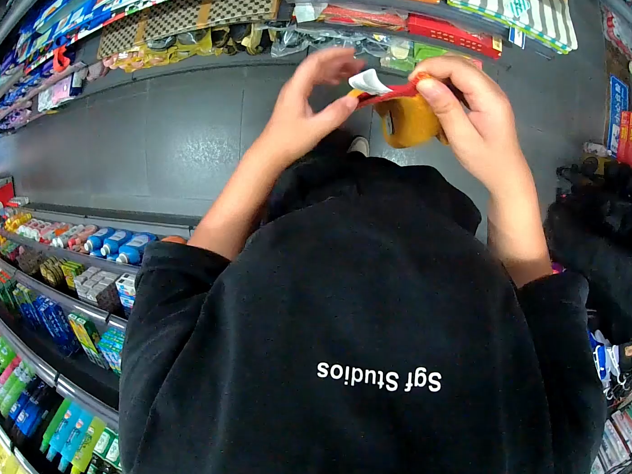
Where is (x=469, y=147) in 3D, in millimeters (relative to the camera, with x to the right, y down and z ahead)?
(113, -67, 176)

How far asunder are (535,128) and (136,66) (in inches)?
83.09

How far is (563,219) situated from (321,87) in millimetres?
1820

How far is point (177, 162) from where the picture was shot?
52.05 inches

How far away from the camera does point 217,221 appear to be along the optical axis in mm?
299

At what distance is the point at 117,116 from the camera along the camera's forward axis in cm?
132.0

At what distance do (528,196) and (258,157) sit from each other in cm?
27.3

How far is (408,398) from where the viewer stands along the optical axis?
0.144 metres

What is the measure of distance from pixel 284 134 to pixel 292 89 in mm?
47

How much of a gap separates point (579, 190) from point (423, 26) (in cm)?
148.6

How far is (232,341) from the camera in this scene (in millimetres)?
167

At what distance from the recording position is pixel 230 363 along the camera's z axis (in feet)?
0.524

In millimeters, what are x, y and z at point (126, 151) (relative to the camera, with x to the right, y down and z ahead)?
(-1176, -520, 1369)

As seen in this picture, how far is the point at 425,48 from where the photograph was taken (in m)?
0.785

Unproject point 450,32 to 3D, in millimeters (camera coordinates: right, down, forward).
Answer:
(369, -593, 568)

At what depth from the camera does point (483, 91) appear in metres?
0.147

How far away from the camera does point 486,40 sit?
0.548 meters
